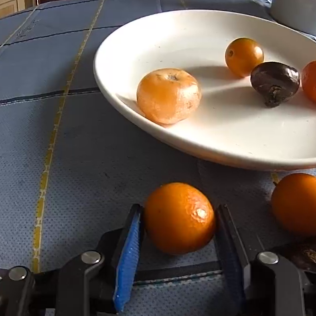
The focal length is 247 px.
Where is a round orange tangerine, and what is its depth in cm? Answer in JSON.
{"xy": [179, 217], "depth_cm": 10.4}
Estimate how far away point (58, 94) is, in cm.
21.3
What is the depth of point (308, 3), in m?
0.33
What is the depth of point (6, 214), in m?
0.13
